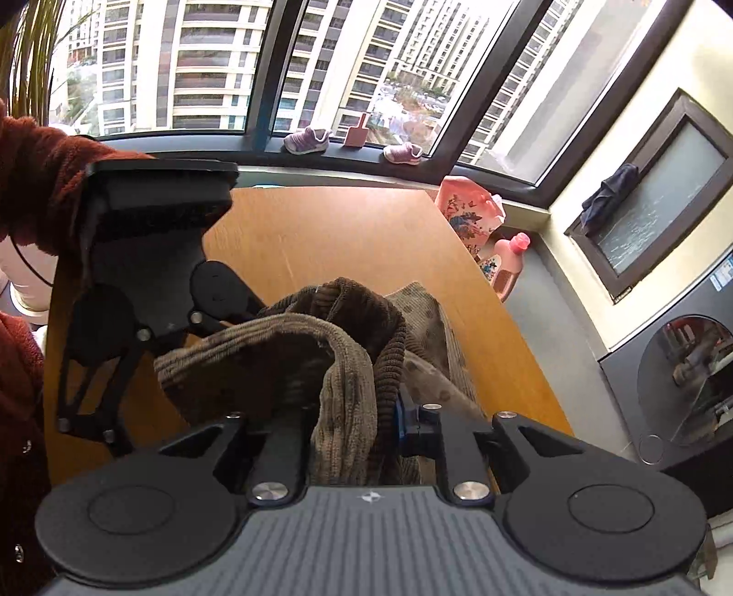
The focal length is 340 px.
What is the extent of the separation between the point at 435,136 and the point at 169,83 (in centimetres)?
96.6

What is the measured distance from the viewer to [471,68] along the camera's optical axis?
3.090 ft

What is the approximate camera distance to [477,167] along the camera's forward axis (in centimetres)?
137.5

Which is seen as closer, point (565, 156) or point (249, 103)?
point (249, 103)

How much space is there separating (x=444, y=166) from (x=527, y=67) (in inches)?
22.57

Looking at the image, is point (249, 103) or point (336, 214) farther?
point (249, 103)

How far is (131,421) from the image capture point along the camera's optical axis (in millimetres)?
212

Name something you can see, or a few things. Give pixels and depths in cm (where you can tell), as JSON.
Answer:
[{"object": "garment", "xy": [348, 367]}, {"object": "pink bottle", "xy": [506, 268], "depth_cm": 109.8}, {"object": "washing machine", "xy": [678, 381]}, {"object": "wooden table", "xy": [344, 239], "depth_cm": 39.5}]

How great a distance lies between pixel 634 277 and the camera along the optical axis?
3.945 ft

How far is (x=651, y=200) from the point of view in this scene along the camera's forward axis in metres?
1.084

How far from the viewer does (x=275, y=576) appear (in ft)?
0.132

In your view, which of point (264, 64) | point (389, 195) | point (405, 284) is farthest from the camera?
point (264, 64)

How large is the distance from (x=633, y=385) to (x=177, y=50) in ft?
6.777

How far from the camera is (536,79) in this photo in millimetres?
1059

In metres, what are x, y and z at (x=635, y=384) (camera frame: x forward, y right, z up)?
(1.144, 1.163, -0.312)

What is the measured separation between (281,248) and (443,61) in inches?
39.97

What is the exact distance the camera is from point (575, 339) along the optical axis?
139.5 cm

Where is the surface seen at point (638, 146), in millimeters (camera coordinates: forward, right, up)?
(1059, 1228, 763)
